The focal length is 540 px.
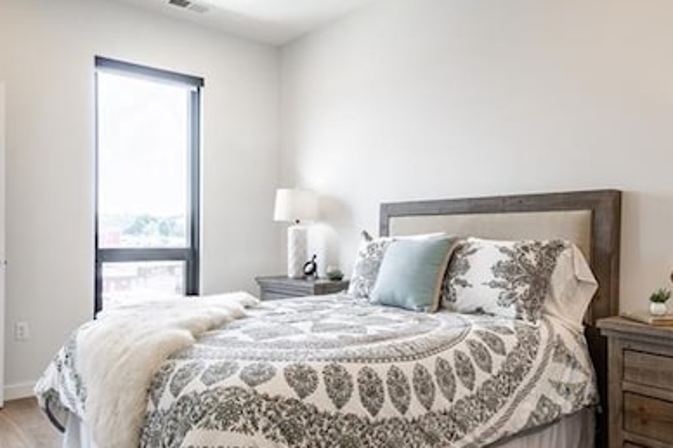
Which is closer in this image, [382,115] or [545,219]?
[545,219]

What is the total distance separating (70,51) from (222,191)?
149 centimetres

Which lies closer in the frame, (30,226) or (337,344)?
(337,344)

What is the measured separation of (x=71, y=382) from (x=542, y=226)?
7.37 ft

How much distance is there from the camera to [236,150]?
182 inches

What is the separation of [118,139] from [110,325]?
2.48 m

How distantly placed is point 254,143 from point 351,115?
104 centimetres

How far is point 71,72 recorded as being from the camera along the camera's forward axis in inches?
150

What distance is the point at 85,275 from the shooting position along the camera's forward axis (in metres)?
3.81

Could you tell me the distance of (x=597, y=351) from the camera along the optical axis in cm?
248

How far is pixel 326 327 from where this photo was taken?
2094 millimetres

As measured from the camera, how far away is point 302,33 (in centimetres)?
458

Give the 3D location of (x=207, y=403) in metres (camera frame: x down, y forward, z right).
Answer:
(0.46, 1.37, -0.33)

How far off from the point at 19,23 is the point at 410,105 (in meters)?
2.62

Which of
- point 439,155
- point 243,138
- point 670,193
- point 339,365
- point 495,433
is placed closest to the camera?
point 339,365

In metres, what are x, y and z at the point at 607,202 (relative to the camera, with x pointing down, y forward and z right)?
(-0.10, 2.51, 1.27)

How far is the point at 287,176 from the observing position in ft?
15.8

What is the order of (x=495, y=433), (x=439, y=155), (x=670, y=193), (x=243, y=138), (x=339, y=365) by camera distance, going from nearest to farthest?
(x=339, y=365), (x=495, y=433), (x=670, y=193), (x=439, y=155), (x=243, y=138)

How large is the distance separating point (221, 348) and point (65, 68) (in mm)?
2941

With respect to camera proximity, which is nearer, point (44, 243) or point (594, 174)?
point (594, 174)

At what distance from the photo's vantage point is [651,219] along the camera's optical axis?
243 centimetres

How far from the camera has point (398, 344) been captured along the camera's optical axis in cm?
184

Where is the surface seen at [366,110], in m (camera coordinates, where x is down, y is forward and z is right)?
(-0.83, 3.99, 0.23)
